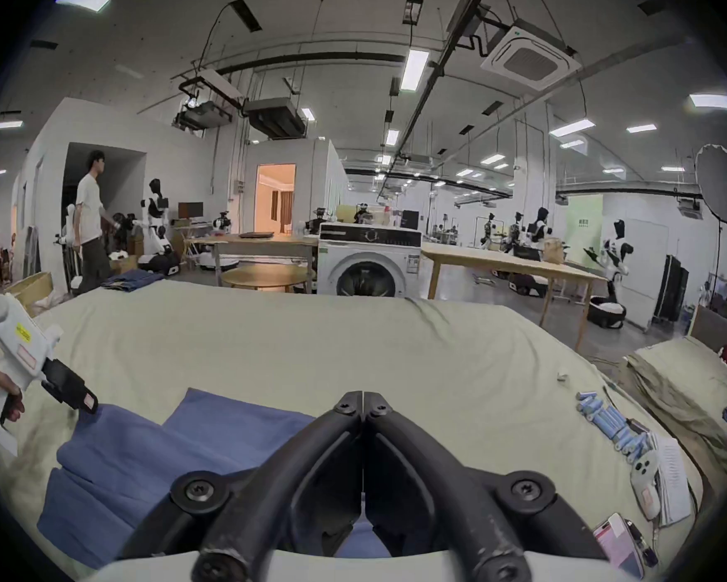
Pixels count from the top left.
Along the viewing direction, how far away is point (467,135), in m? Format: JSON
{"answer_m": 7.7}

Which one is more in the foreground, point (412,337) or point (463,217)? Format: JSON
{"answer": "point (412,337)"}

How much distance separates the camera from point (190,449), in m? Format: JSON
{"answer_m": 0.2}

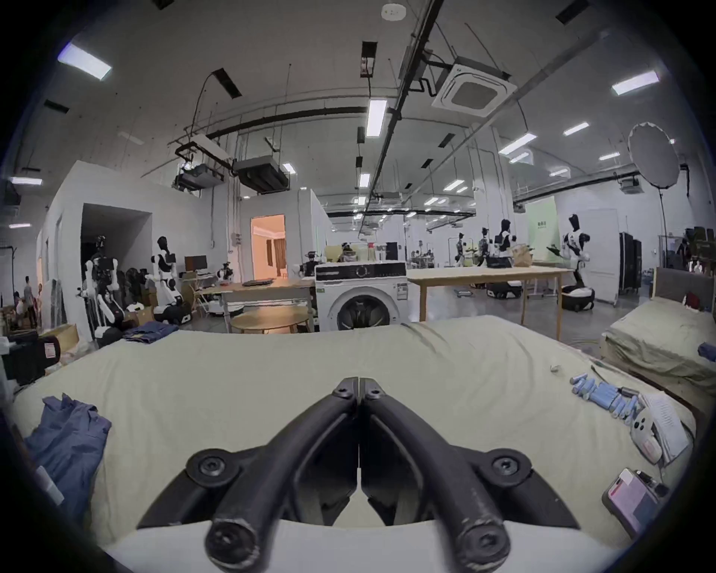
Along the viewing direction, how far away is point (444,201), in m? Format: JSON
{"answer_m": 7.9}

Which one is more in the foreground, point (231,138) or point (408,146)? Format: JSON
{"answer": "point (231,138)"}

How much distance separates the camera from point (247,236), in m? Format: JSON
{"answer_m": 5.9}

